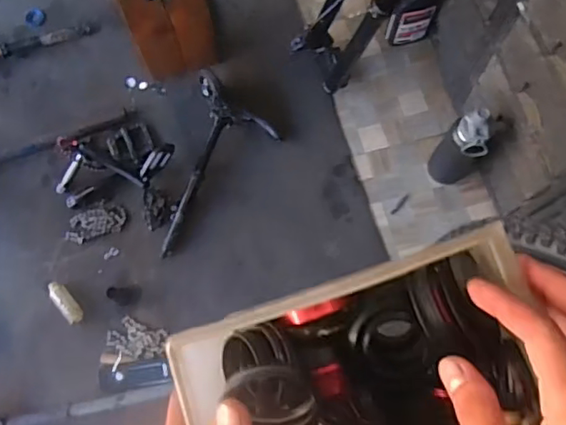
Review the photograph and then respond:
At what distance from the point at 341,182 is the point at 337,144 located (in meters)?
0.099

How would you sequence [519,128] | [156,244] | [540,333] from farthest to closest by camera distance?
[156,244], [519,128], [540,333]

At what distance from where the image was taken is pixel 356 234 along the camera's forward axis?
4.814ft

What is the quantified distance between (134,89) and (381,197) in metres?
0.729

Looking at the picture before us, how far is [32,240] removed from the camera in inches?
56.93

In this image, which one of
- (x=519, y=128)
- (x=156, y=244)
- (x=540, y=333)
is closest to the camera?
(x=540, y=333)

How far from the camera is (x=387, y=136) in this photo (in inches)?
58.75

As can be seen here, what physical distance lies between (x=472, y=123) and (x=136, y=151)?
827 millimetres

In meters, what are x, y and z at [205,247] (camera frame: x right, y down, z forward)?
(-0.197, 0.089, 1.447)

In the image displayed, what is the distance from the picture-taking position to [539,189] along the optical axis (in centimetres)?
121.2

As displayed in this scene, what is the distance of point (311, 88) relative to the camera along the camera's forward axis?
4.919 feet

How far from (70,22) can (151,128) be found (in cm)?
40.4

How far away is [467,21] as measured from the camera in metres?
1.312

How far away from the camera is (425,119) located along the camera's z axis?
153.7 cm

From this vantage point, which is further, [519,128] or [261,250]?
[261,250]

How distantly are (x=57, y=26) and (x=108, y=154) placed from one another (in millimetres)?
424

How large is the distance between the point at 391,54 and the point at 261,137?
447 mm

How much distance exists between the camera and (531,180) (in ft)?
4.053

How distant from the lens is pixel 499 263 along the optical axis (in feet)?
1.082

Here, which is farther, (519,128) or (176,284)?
(176,284)

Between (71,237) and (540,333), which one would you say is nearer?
(540,333)

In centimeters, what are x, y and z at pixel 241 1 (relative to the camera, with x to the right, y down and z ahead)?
(-12.2, -62.3, 166.7)

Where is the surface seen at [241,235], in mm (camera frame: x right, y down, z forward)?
(-107, 56, 1453)
